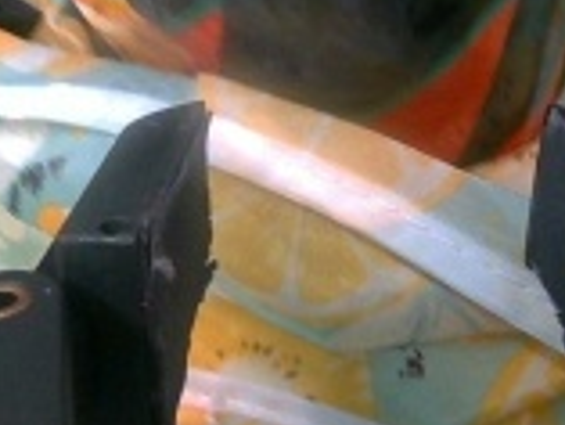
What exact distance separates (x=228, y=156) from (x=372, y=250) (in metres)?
0.028

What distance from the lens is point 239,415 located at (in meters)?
0.133

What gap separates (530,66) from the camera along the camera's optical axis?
12.3 cm

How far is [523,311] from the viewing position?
101mm

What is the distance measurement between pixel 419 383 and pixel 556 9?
2.53 inches

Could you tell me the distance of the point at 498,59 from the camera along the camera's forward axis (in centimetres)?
11.5

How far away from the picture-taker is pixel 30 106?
0.488 ft

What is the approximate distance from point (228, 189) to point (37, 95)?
1.75 inches

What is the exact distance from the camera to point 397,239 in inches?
4.86

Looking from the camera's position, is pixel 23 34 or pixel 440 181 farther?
pixel 23 34

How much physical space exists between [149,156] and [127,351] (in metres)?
0.022

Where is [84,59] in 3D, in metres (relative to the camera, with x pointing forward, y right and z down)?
(0.153, -0.039, -0.030)

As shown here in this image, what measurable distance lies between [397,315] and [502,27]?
0.049 metres

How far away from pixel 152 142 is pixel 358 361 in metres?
0.064

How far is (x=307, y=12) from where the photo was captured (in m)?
0.107

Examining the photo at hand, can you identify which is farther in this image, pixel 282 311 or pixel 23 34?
pixel 23 34

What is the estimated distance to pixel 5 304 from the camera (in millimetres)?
69

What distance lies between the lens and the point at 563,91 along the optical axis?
0.143 meters

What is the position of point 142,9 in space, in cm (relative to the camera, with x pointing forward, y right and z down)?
(12.8, -2.3, -3.4)

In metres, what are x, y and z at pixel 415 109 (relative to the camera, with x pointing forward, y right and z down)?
(0.122, 0.021, -0.016)
